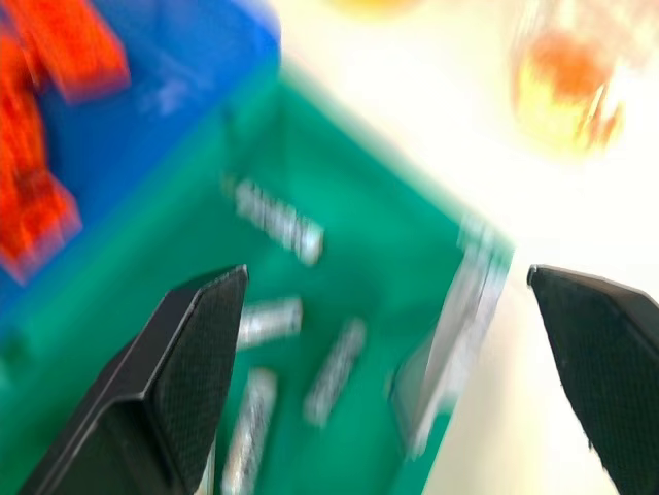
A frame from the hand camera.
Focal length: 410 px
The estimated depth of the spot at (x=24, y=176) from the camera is 0.17 meters.
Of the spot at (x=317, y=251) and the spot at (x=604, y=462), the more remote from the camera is the spot at (x=317, y=251).
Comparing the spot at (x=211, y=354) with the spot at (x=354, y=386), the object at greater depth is the spot at (x=354, y=386).
